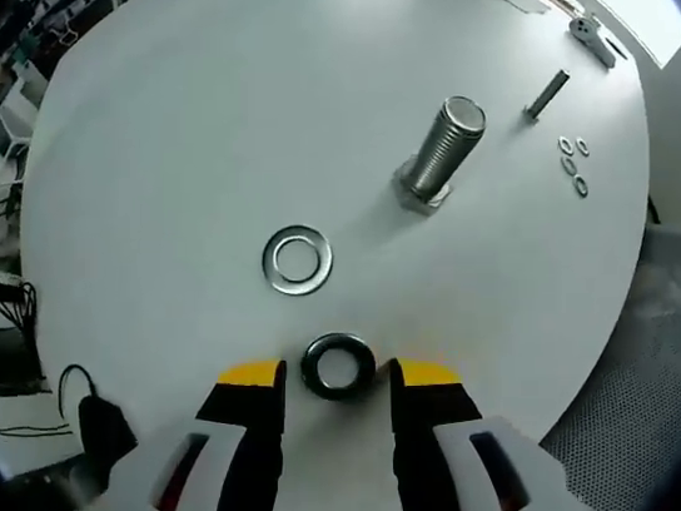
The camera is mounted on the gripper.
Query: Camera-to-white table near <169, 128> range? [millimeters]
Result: 154
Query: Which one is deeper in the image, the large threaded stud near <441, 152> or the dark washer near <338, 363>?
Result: dark washer
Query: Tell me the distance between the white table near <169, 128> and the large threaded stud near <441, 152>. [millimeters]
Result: 189
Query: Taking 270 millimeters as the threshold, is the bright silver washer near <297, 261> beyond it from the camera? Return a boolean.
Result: false
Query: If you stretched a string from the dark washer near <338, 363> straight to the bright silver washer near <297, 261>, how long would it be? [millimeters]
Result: 58
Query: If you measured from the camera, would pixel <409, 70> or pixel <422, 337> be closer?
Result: pixel <422, 337>
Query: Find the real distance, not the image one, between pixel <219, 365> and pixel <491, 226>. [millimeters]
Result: 177
